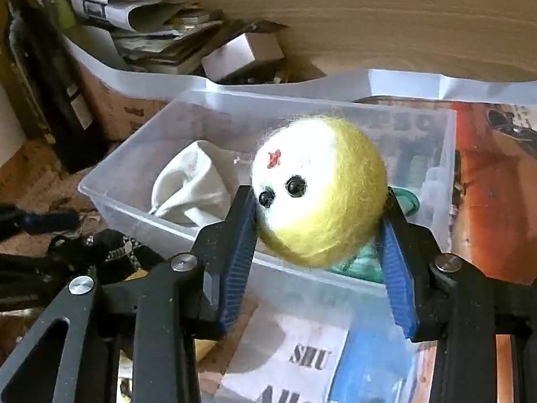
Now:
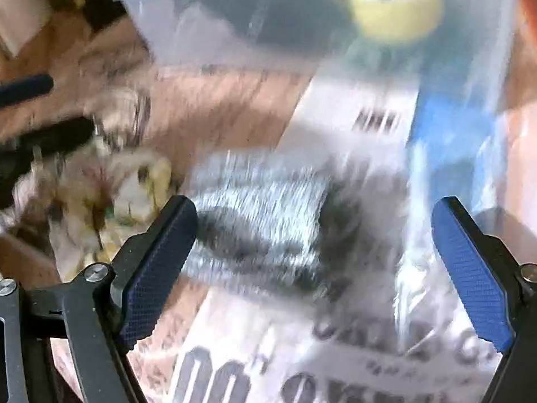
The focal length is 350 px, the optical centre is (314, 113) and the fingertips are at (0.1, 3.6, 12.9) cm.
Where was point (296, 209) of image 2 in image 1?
out of view
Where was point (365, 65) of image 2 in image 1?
[302, 299]
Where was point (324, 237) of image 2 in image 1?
out of view
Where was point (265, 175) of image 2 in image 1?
out of view
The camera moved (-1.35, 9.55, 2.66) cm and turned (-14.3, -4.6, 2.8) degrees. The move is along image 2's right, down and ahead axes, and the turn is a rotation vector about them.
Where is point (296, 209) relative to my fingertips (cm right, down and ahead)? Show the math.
Match in image 1: out of view, so can't triangulate
Depth ≈ 11.5 cm
Right of the camera = (x − centre x) × depth ÷ focal length = (296 − 314) × 11.5 ÷ 350 = -0.6 cm
Down from the camera = (y − centre y) × depth ÷ focal length = (209 − 113) × 11.5 ÷ 350 = 3.2 cm
From the fingertips = (right, down, depth) − fingertips = (-0.6, 3.2, 11.5) − (0.1, 3.6, 12.9) = (-0.7, -0.4, -1.4) cm
Between the fingers? yes
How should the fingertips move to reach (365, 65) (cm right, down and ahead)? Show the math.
Match in image 1: (302, 299)
Lens distortion: too large to triangulate
Depth ≈ 18.9 cm
Right of the camera = (x − centre x) × depth ÷ focal length = (365 − 314) × 18.9 ÷ 350 = 2.8 cm
Down from the camera = (y − centre y) × depth ÷ focal length = (65 − 113) × 18.9 ÷ 350 = -2.6 cm
From the fingertips = (right, down, depth) − fingertips = (2.8, -2.6, 18.9) − (0.1, 3.6, 12.9) = (2.7, -6.2, 6.0) cm
Between the fingers? no
